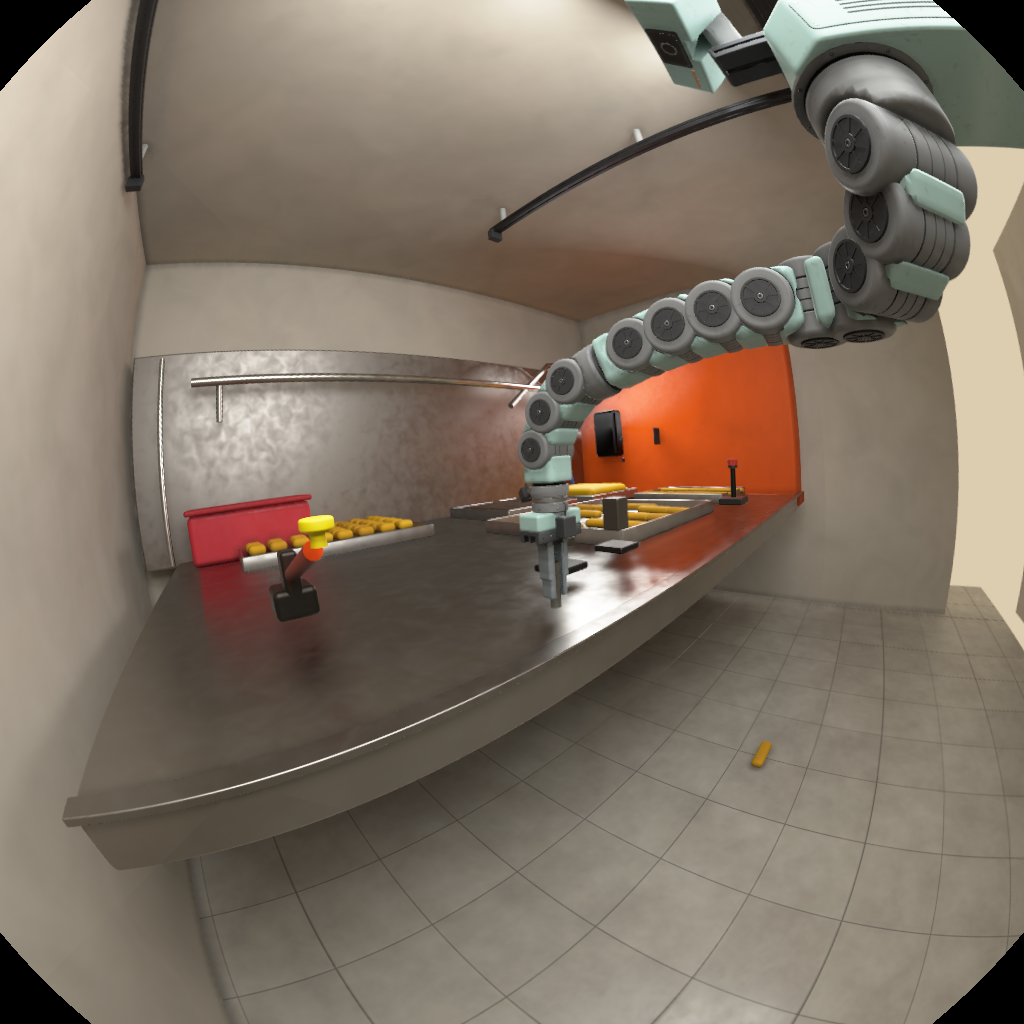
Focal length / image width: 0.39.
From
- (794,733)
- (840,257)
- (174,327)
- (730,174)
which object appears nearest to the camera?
(840,257)

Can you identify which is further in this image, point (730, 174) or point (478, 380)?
point (478, 380)

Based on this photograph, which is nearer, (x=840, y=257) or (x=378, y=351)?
(x=840, y=257)

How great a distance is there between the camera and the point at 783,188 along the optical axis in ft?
4.095

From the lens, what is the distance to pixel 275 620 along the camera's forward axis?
0.745m

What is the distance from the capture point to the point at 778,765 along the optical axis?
1.036 metres

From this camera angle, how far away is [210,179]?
930mm

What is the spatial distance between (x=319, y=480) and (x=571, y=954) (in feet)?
7.432

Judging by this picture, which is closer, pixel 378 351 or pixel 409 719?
pixel 409 719

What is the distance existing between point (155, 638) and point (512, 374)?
2759 mm

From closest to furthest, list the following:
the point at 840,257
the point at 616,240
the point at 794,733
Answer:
the point at 840,257
the point at 794,733
the point at 616,240

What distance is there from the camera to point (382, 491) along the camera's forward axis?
2257mm

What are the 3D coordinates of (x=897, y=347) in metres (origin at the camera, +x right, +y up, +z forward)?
(2.608, 1.113, 1.628)

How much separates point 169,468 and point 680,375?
3255mm

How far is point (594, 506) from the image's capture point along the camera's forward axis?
2014 millimetres

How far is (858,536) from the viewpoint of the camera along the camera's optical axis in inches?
81.66

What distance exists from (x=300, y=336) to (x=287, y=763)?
238.7 centimetres

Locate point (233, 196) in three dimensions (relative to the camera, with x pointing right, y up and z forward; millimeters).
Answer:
(-1287, 1458, 1106)

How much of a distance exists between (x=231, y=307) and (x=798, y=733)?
353.0cm

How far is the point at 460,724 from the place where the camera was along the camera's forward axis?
1.500 ft

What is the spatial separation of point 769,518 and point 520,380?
2099 mm

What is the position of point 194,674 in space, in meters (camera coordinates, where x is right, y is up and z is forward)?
(-0.524, -0.268, 0.474)

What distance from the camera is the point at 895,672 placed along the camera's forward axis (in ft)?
4.140
